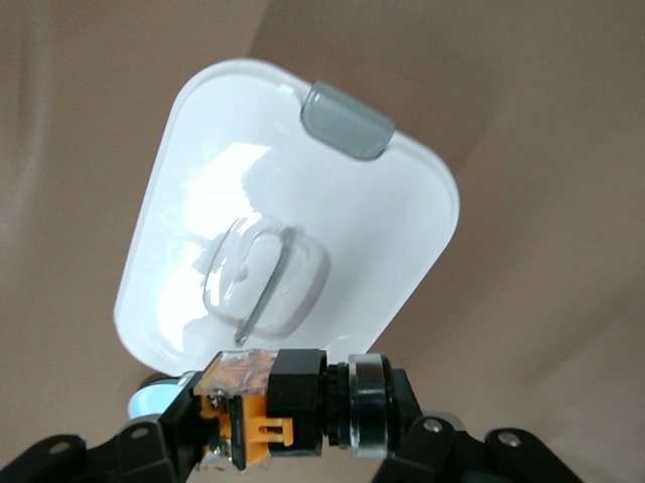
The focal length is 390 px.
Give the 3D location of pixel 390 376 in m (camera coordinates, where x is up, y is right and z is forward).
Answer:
(-0.046, 0.023, 0.135)

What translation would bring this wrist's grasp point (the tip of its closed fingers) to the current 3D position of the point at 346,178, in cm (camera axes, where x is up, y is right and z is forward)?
(10.8, 2.7, 12.9)

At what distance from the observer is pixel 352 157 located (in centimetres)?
28.4

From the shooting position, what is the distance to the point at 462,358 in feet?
1.88

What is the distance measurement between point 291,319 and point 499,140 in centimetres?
29.2

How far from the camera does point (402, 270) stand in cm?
33.1

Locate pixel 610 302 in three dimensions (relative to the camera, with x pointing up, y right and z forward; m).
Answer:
(-0.078, 0.376, 0.508)

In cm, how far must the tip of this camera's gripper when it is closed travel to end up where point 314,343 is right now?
21.6

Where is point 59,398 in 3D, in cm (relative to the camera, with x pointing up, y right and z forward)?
(-28.2, -47.7, 69.7)

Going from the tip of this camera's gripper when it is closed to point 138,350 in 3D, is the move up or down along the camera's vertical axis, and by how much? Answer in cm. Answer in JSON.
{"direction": "down", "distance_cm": 5.1}

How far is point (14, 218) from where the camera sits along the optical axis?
1.687ft

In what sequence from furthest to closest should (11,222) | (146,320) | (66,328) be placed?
(66,328)
(11,222)
(146,320)

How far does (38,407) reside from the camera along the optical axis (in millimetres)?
713

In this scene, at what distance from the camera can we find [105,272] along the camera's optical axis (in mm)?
547

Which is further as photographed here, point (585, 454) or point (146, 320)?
point (585, 454)

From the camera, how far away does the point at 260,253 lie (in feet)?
1.09

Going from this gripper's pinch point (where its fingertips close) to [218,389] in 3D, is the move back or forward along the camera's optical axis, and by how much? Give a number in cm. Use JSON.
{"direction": "back", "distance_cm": 3.6}

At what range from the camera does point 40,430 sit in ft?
2.46

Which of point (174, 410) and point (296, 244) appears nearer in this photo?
point (174, 410)

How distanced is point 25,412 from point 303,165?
0.79m

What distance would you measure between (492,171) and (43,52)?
19.83 inches

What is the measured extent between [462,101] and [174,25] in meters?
0.30

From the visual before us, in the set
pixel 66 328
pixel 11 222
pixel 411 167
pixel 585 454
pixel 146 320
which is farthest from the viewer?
pixel 585 454

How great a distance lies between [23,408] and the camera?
71.8 centimetres

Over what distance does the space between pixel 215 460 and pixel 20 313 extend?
0.65m

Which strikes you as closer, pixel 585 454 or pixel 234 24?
pixel 234 24

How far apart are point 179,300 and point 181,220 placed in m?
0.09
